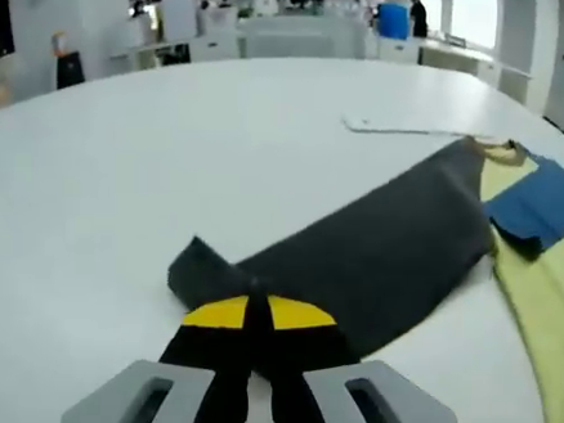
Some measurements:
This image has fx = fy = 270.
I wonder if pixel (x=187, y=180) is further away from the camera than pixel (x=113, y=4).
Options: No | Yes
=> No
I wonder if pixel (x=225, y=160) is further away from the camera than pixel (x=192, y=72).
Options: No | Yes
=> No
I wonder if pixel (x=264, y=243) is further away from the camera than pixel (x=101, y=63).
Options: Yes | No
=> No
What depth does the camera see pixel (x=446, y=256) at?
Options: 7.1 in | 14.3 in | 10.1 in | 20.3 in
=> 7.1 in
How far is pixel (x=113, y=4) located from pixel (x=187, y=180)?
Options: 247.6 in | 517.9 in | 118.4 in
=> 118.4 in
